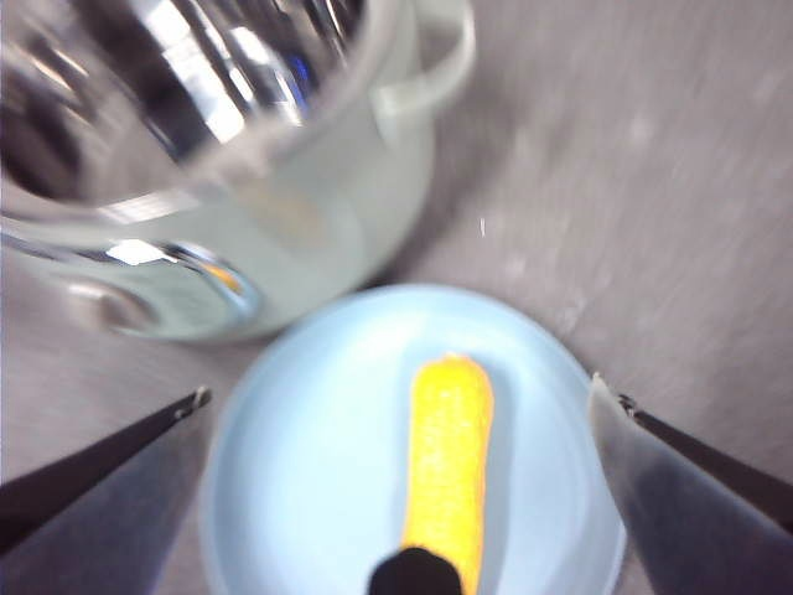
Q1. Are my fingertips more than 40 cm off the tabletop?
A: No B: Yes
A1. A

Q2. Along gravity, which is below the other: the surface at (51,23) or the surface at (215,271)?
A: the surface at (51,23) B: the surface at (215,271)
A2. B

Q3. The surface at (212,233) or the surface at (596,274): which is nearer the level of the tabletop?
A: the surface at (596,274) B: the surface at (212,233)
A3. A

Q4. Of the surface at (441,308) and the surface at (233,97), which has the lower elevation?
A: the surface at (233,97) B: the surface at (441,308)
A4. B

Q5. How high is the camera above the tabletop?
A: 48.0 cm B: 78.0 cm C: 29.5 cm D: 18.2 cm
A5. C

